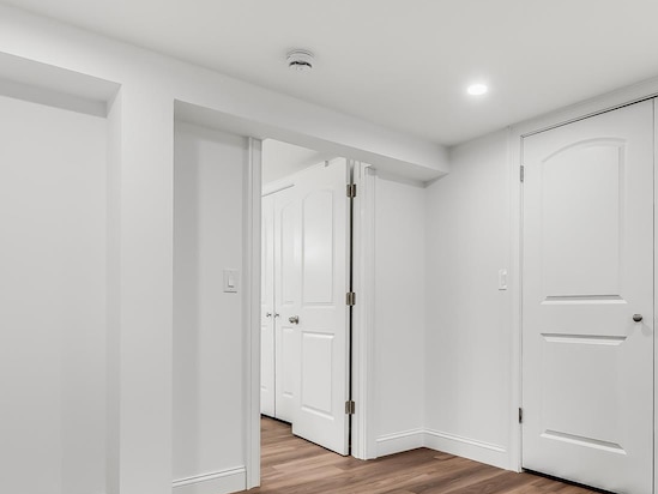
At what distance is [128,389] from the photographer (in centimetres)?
227

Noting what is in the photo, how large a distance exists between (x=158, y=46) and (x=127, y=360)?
142cm

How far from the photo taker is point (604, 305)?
2.75m

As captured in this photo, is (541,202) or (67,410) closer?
(67,410)

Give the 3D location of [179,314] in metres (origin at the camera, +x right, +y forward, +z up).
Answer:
(-0.79, 2.74, -0.37)

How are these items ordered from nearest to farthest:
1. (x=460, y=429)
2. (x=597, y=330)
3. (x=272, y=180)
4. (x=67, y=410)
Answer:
1. (x=67, y=410)
2. (x=597, y=330)
3. (x=460, y=429)
4. (x=272, y=180)

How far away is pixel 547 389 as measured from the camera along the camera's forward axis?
298 cm

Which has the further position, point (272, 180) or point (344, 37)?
point (272, 180)

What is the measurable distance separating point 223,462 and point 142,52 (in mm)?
2101

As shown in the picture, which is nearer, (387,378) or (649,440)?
(649,440)

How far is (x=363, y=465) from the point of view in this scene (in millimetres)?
3230

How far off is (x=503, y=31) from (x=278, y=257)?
9.08 feet

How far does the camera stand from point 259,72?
2714 mm

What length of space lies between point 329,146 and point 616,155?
1.62 metres

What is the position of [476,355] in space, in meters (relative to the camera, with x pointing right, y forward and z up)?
(1.02, 3.41, -0.76)

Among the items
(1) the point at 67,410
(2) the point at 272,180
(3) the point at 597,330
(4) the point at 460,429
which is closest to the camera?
(1) the point at 67,410

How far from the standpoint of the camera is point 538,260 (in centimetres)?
311

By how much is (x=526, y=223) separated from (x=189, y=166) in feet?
6.68

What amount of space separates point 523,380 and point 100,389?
2.43 meters

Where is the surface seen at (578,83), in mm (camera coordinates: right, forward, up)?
(1329, 2790, 850)

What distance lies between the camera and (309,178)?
167 inches

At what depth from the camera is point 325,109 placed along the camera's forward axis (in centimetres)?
311

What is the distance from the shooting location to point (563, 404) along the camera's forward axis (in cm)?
288
